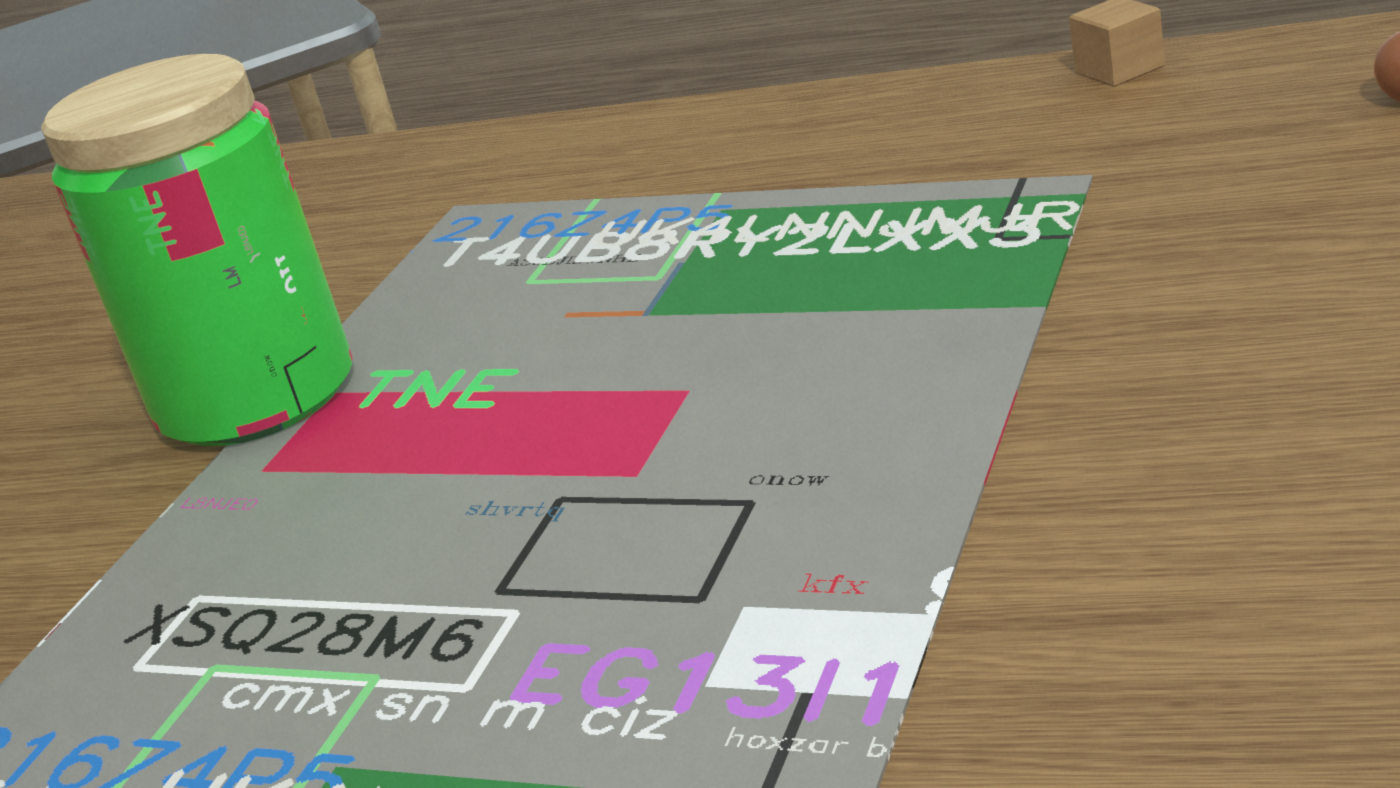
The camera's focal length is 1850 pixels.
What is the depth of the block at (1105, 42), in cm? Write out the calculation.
True span ≈ 3.9 cm
Edges: (1072, 46), (1162, 38)
Span in the image = √((1162 - 1072)² + (46 - 38)²) = 90 px
Distance from the camera = focal length × true span / span in the image = 1850 × 3.9 / 90 = 80.2 cm
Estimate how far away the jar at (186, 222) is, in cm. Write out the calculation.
True span ≈ 14.3 cm
Edges: (132, 67), (262, 437)
Span in the image = √((262 - 132)² + (437 - 67)²) = 392 px
Distance from the camera = focal length × true span / span in the image = 1850 × 14.3 / 392 = 67.5 cm
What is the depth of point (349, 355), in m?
0.713
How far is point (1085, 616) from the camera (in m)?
0.505
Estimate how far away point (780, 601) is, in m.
0.536
